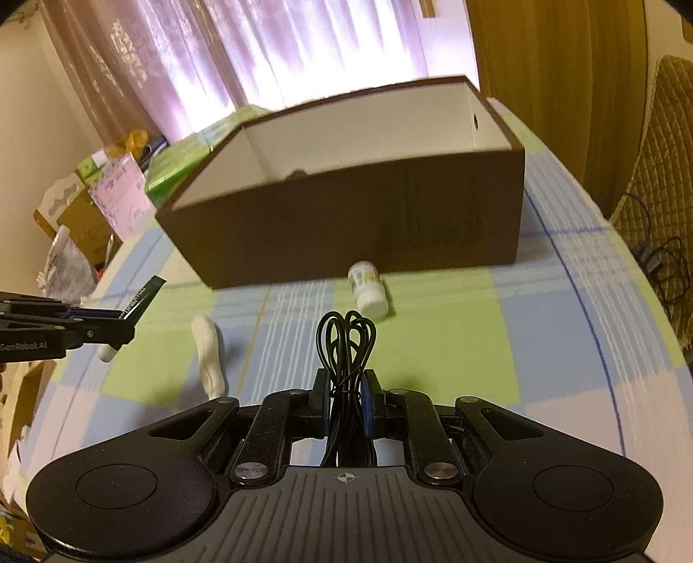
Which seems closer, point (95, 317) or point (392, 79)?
point (95, 317)

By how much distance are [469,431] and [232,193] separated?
0.25 meters

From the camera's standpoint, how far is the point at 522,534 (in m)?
0.04

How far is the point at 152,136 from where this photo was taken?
1361 millimetres

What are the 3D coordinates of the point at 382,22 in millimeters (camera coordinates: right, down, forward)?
(154, -1183, 997)

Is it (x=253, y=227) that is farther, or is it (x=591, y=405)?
(x=253, y=227)

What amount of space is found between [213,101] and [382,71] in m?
0.81

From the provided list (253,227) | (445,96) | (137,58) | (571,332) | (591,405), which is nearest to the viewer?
(591,405)

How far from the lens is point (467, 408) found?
8.3 centimetres

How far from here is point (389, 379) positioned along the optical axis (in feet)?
0.77

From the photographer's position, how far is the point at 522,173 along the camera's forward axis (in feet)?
0.64

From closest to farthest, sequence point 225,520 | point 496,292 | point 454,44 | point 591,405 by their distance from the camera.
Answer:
point 225,520 → point 591,405 → point 496,292 → point 454,44

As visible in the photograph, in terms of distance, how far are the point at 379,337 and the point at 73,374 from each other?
0.45 meters

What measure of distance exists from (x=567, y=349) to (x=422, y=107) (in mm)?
353

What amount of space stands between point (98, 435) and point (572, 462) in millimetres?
409

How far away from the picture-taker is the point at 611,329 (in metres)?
0.20

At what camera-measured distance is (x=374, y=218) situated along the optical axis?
0.828 ft

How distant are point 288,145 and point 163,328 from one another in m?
0.32

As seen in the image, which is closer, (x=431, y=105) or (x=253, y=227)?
(x=253, y=227)

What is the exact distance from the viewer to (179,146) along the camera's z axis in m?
0.56

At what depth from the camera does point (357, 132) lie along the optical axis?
0.42 meters

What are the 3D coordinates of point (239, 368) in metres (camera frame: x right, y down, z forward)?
(-0.097, 0.063, 0.278)

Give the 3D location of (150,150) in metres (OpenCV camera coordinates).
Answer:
(-0.964, -0.733, 1.260)
